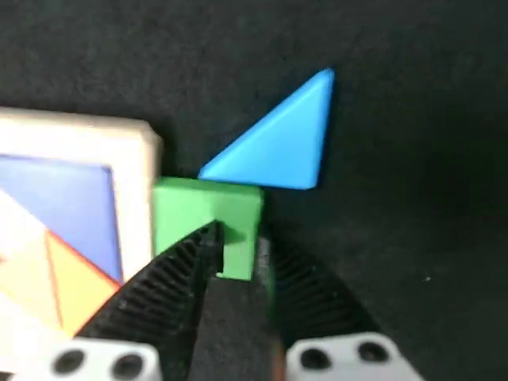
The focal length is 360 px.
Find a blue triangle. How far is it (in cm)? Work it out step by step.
Location: (278, 154)
Endpoints: (262, 119), (315, 184)
Size in pixels = sqrt((315 - 262)^2 + (184 - 119)^2) = 84 px
True size: about 2.6 cm
Distance = focal length * true size / size in pixels = 360 * 2.6 / 84 = 11.1 cm
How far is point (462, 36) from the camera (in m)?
0.090
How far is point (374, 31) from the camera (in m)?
0.091
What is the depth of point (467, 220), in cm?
11.6
